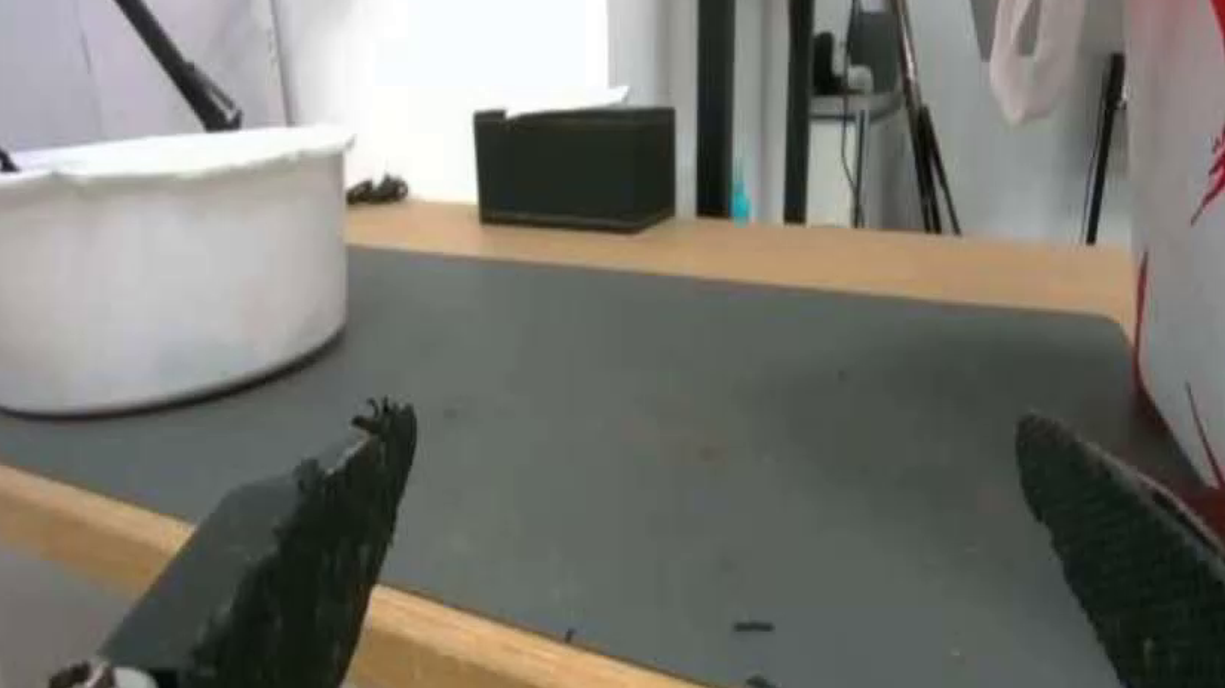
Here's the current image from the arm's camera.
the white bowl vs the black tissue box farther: black tissue box
